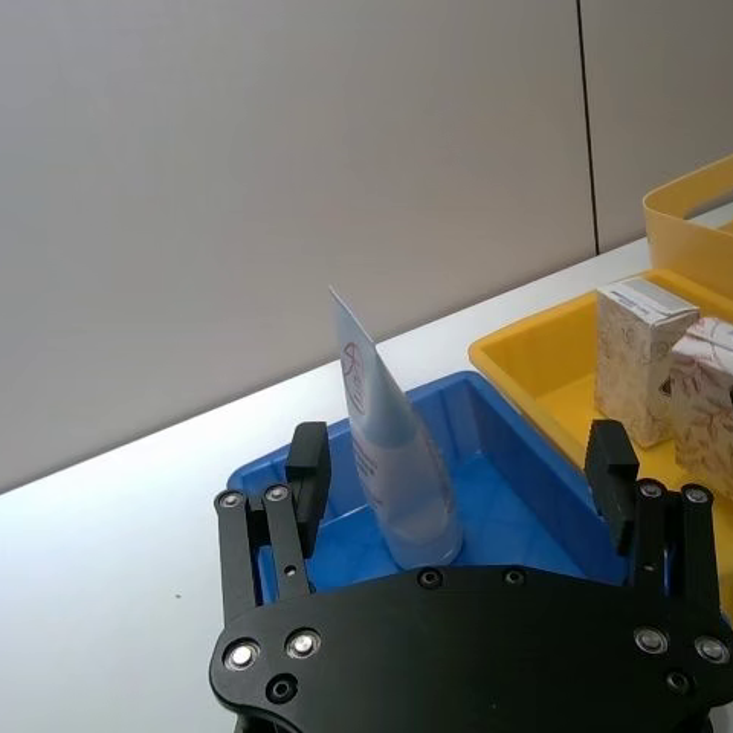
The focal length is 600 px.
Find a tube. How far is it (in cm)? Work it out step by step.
Position in the image: (393, 451)
Endpoints: (353, 443), (418, 416)
Size in the image = √((418 - 353)² + (443 - 416)²) = 70 px
Physical size ≈ 3.3 cm
Depth = focal length × physical size / size in the image = 600 × 3.3 / 70 = 28.3 cm
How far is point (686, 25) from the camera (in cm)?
55.5
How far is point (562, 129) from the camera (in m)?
0.55
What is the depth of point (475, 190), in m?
0.54
